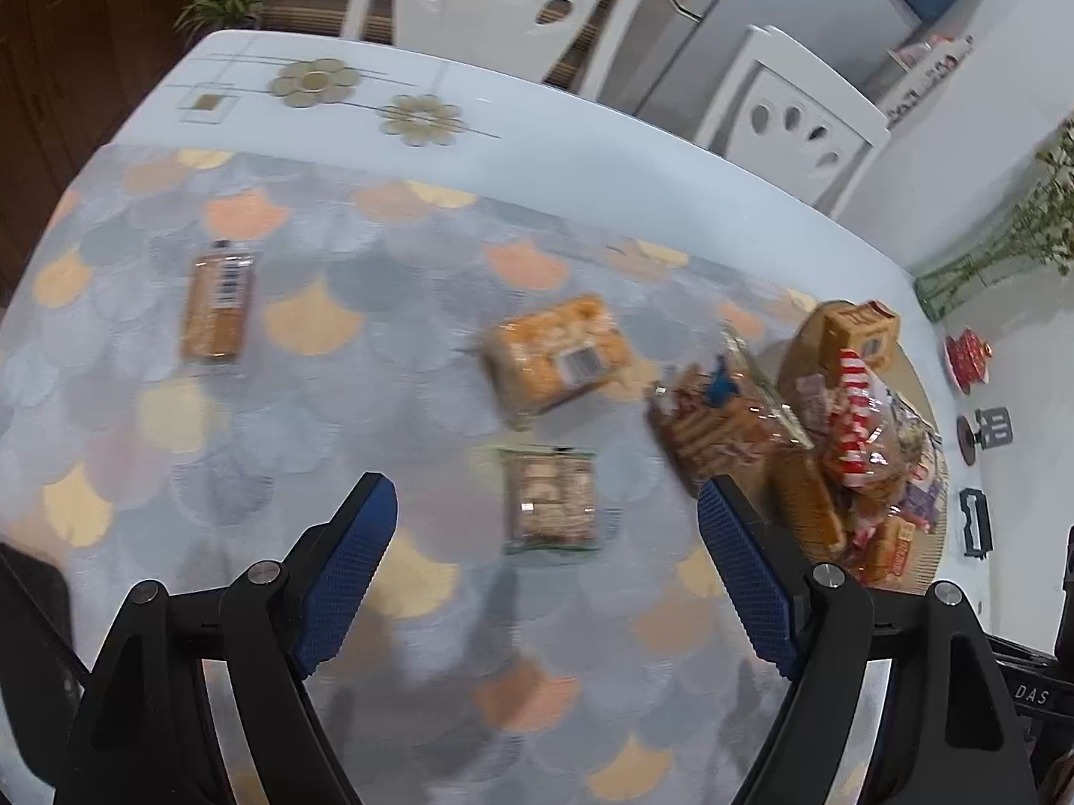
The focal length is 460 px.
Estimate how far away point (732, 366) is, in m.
0.256
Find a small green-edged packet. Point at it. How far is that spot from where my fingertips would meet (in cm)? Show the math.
Where the fingertips would meet: pixel (542, 476), depth ≈ 13.1 cm
Small green-edged packet: pixel (552, 503), depth ≈ 23.4 cm
Ahead = object depth − fingertip depth = 23.4 − 13.1 = 10.3 cm
Right of the fingertips ≈ 0.5 cm
Down from the fingertips ≈ 4.2 cm
Total distance = √(ahead² + right² + down²) = √(10.3² + 0.5² + 4.2²) = 11.1 cm
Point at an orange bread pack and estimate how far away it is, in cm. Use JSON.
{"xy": [560, 353], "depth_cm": 25.3}
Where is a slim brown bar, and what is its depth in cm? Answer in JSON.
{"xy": [218, 304], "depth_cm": 20.9}
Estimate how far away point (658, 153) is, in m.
0.461
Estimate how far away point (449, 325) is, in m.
0.270
